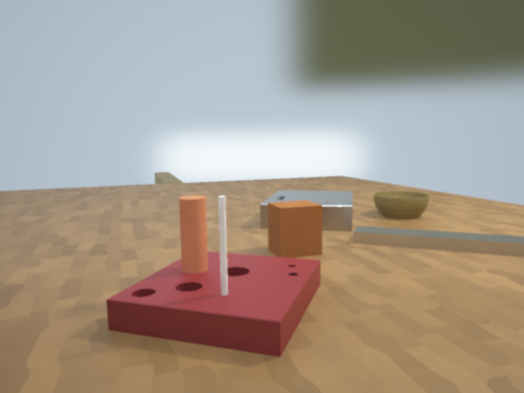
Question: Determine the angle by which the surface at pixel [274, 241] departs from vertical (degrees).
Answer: about 0°

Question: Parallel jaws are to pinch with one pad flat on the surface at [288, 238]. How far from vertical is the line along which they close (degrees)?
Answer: about 90°

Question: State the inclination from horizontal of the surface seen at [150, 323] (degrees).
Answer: about 90°

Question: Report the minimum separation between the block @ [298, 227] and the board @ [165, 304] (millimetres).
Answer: about 56 millimetres

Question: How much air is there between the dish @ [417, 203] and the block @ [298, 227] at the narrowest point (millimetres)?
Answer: about 178 millimetres

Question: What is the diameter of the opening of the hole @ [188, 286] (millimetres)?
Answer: about 17 millimetres

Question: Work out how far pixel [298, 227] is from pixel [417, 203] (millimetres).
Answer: about 236 millimetres

